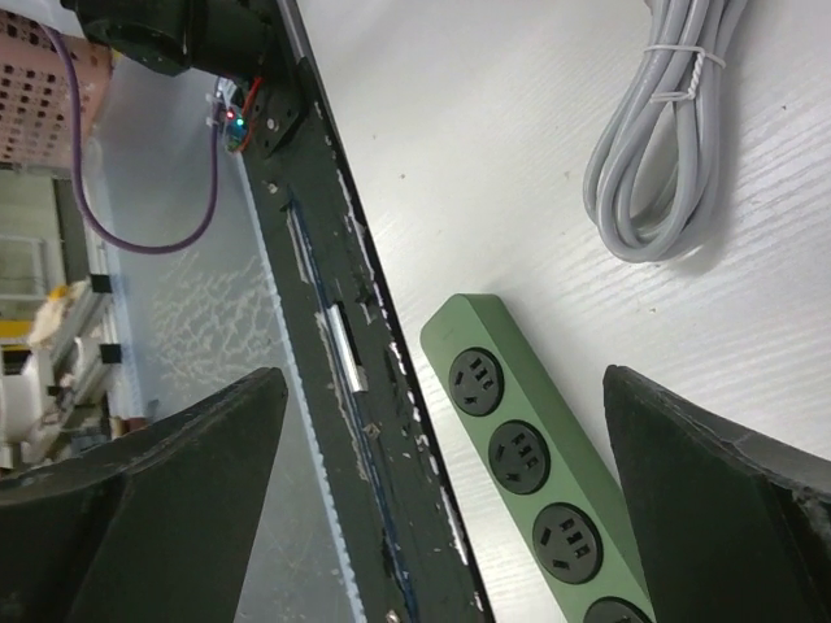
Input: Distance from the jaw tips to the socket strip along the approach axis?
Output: ~10.4 cm
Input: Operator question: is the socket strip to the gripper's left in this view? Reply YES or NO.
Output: NO
